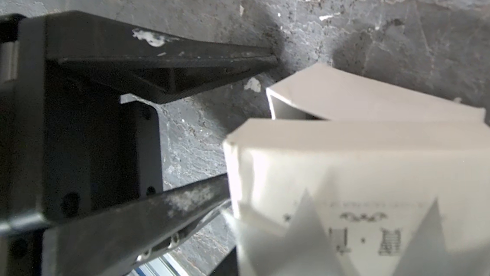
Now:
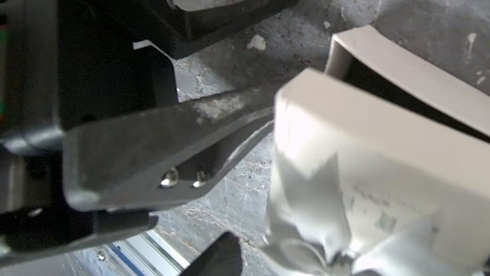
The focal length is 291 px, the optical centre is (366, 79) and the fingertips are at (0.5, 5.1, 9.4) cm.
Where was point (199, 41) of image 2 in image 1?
[182, 93]
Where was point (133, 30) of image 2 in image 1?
[119, 89]
